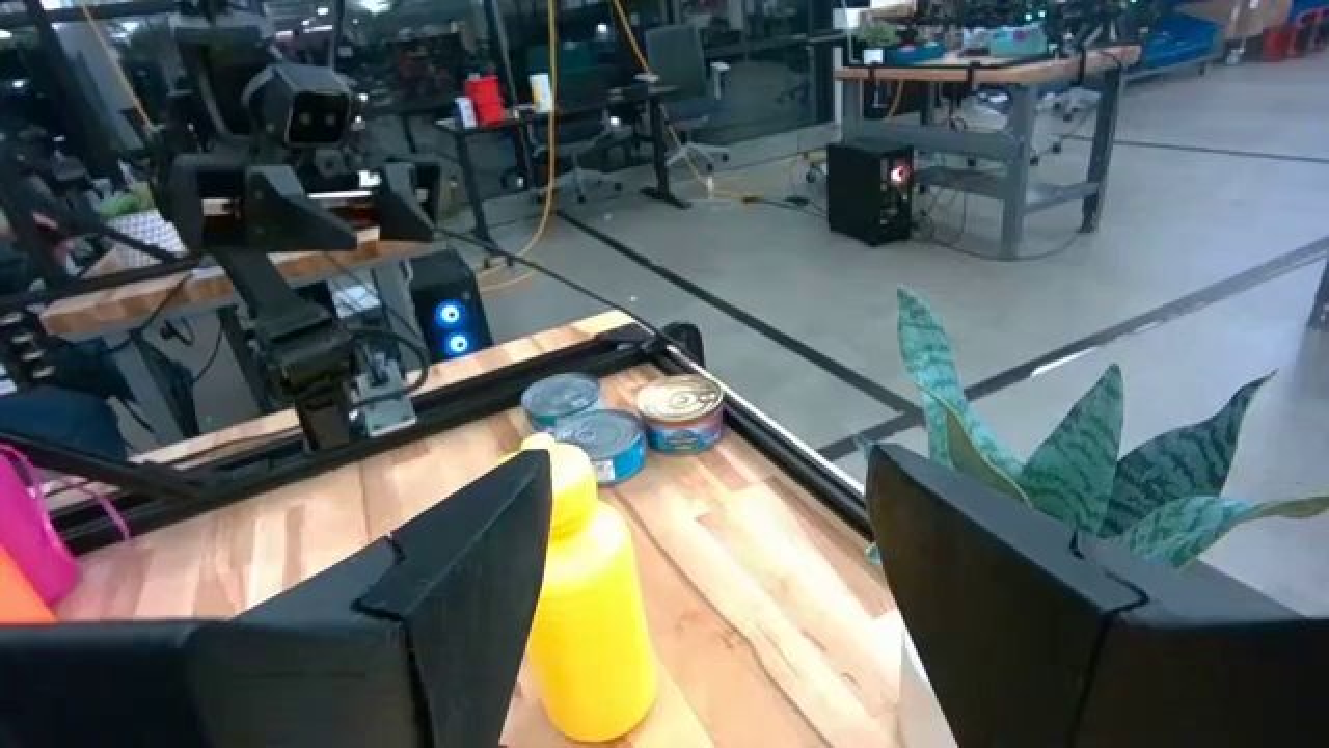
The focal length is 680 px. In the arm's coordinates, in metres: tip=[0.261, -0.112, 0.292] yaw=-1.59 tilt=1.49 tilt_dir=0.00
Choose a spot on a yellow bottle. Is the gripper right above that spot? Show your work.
Yellow bottle: at (592, 657)
Where the gripper would land: below the picture
Offset right in the picture ≈ -0.084 m
Offset up in the picture ≈ 0.172 m
Picture right, in the arm's axes = (cos(yaw), sin(yaw)) = (cos(-1.59), sin(-1.59)) = (-0.019, -1.000)
Picture up, in the arm's axes = (-sin(yaw), cos(yaw)) = (1.000, -0.019)
Move = offset right * picture right + offset up * picture up = -0.084 * (-0.019, -1.000) + 0.172 * (1.000, -0.019) = (0.174, 0.081) m
New position = tip + move = (0.261, -0.112) + (0.174, 0.081) = (0.435, -0.031) m
Length of the move = sqrt(0.174^2 + 0.081^2) = 0.192 m
Lined up (within 0.02 m)? 0.192 >= 0.02, so no
